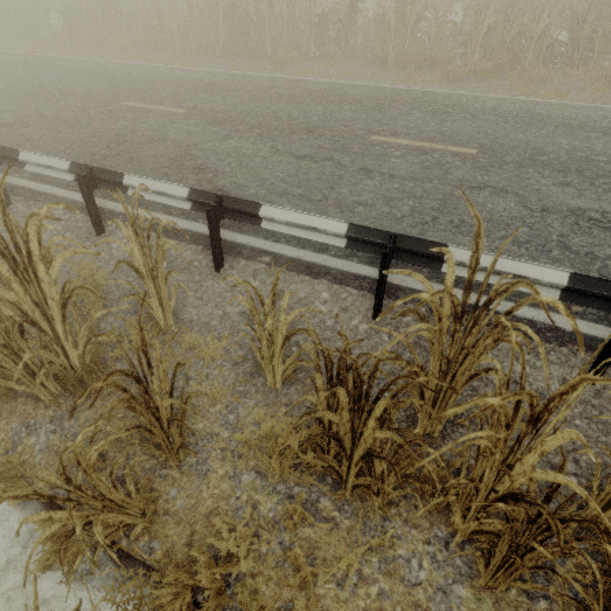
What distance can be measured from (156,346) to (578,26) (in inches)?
582

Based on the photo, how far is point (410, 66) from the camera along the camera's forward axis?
1273 cm

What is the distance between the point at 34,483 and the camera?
3478mm

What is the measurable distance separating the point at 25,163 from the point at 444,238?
6087mm

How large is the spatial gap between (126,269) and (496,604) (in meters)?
4.93

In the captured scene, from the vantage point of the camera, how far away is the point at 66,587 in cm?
303

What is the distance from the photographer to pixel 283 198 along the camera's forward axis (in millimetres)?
6387

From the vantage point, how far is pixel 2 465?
341 cm

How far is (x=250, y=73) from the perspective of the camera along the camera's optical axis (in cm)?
1189

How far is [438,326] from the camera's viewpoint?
2793mm

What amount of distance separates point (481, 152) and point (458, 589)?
21.4ft

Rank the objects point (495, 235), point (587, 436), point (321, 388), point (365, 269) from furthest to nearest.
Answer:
1. point (495, 235)
2. point (365, 269)
3. point (587, 436)
4. point (321, 388)

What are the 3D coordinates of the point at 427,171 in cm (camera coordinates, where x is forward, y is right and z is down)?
(693, 183, -206)

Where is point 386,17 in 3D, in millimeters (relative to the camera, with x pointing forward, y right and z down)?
(13471, 2345, -8651)

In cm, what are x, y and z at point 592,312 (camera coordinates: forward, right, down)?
(471, 286, 7)

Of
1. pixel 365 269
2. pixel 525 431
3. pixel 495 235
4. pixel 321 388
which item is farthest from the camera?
pixel 495 235

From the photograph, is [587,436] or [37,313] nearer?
[37,313]

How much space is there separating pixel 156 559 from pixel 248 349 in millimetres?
2017

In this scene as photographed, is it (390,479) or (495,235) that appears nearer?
(390,479)

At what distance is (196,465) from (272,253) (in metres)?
2.85

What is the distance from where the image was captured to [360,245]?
467cm

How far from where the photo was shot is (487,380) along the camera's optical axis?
166 inches

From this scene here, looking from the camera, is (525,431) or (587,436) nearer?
(525,431)
